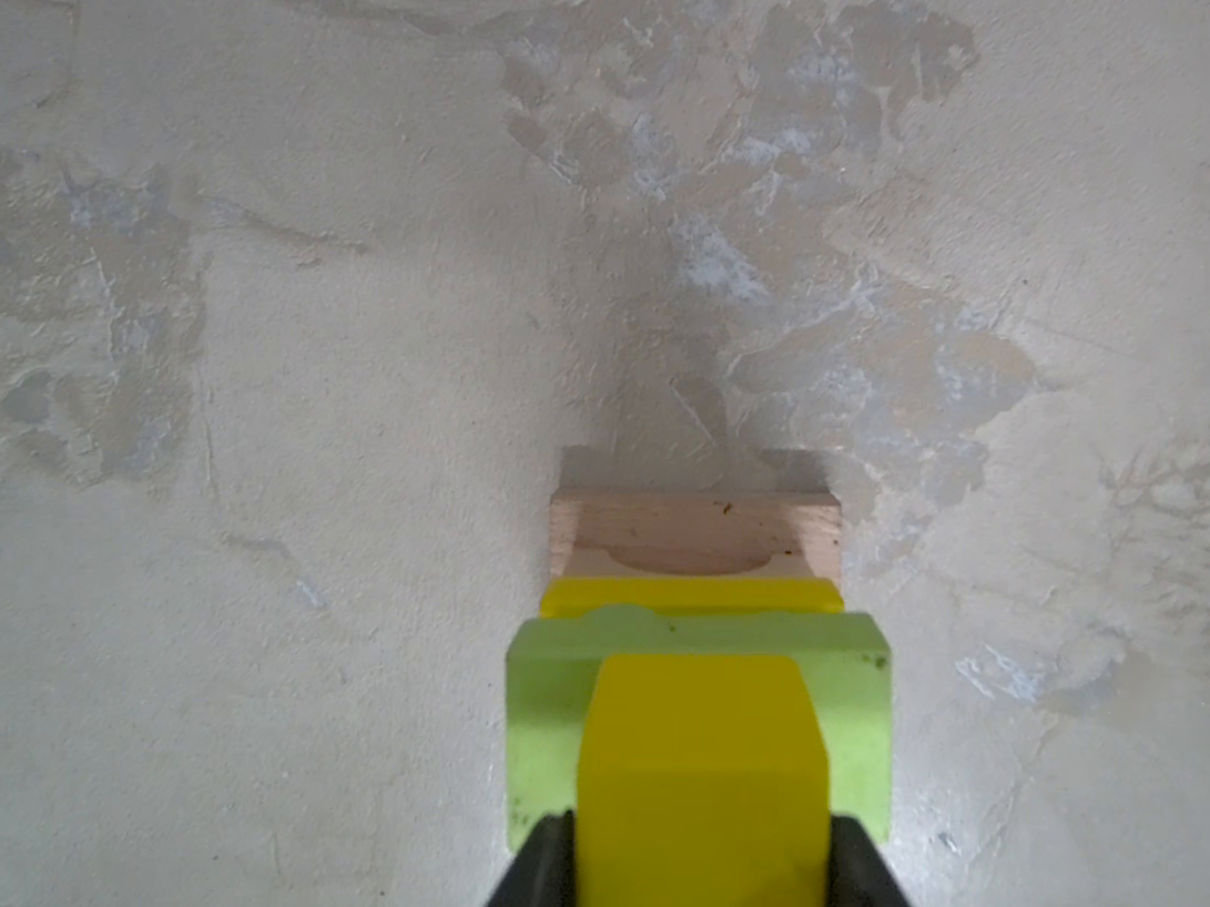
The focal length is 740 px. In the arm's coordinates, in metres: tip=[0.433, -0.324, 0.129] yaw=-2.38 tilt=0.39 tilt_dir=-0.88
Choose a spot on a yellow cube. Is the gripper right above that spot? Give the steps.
Yellow cube: pixel (705, 761)
Going straight down, the gripper lands at: (694, 796)
Offset right in the picture: about 0.001 m
Offset up in the picture: about 0.009 m
Picture right, in the arm's axes = (cos(yaw), sin(yaw)) = (cos(-2.38), sin(-2.38)) = (-0.724, -0.690)
Picture up, in the arm's axes = (-sin(yaw), cos(yaw)) = (0.690, -0.724)
Move = offset right * picture right + offset up * picture up = 0.001 * (-0.724, -0.690) + 0.009 * (0.690, -0.724) = (0.005, -0.007) m
Goal = tip + move = (0.433, -0.324) + (0.005, -0.007) = (0.438, -0.331) m
Distance to move = sqrt(0.005^2 + (-0.007)^2) = 0.009 m
Lined up (within 0.02 m)? 0.009 < 0.02, so yes
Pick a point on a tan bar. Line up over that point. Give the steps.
Tan bar: pixel (700, 521)
Going straight down, the gripper lands at: (694, 796)
Offset right in the picture: about 0.005 m
Offset up in the picture: about 0.006 m
Picture right, in the arm's axes = (cos(yaw), sin(yaw)) = (cos(-2.38), sin(-2.38)) = (-0.724, -0.690)
Picture up, in the arm's axes = (-sin(yaw), cos(yaw)) = (0.690, -0.724)
Move = offset right * picture right + offset up * picture up = 0.005 * (-0.724, -0.690) + 0.006 * (0.690, -0.724) = (0.001, -0.008) m
Goal = tip + move = (0.433, -0.324) + (0.001, -0.008) = (0.434, -0.332) m
Distance to move = sqrt(0.001^2 + (-0.008)^2) = 0.008 m
Already lined up (within 0.02 m)? 0.008 < 0.02, so yes
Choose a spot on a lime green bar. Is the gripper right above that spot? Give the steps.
Lime green bar: pixel (549, 716)
Going straight down, the gripper lands at: (694, 796)
Offset right in the picture: about -0.021 m
Offset up in the picture: about -0.001 m
Picture right, in the arm's axes = (cos(yaw), sin(yaw)) = (cos(-2.38), sin(-2.38)) = (-0.724, -0.690)
Picture up, in the arm's axes = (-sin(yaw), cos(yaw)) = (0.690, -0.724)
Move = offset right * picture right + offset up * picture up = -0.021 * (-0.724, -0.690) + (-0.001) * (0.690, -0.724) = (0.015, 0.015) m
Goal = tip + move = (0.433, -0.324) + (0.015, 0.015) = (0.448, -0.309) m
Distance to move = sqrt(0.015^2 + 0.015^2) = 0.021 m
Lined up (within 0.02 m)? 0.021 >= 0.02, so no
